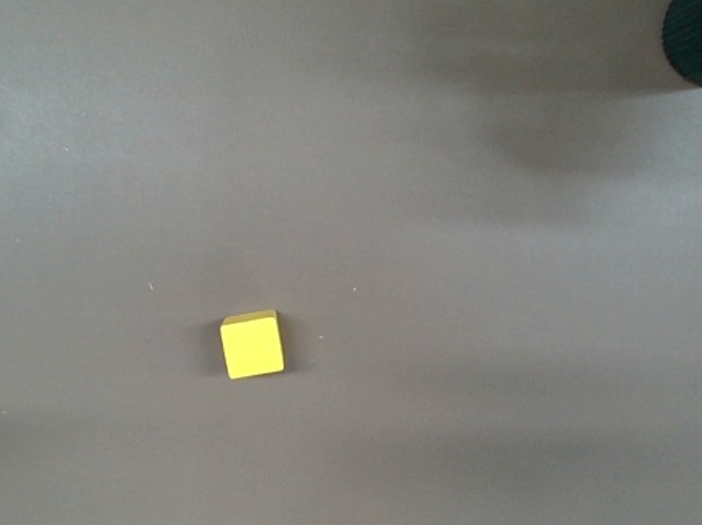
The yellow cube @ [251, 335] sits 20.8 in from the camera.
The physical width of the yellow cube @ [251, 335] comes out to 2.0 in.
